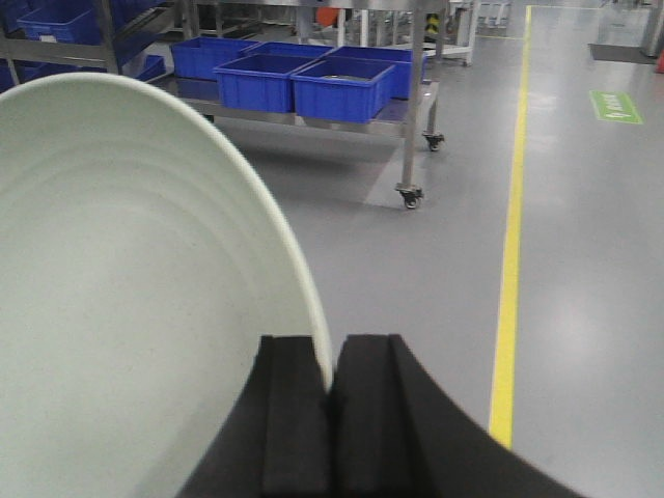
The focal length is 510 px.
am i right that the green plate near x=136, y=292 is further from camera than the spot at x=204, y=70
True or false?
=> False
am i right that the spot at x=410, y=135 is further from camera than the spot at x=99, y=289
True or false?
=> True
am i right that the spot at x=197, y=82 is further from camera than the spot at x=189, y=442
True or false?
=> True
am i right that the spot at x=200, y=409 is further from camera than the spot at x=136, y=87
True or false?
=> True
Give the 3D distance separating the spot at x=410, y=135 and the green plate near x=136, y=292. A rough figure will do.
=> approx 77 inches
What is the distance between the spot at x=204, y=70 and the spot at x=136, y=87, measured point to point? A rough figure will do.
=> About 102 inches apart.
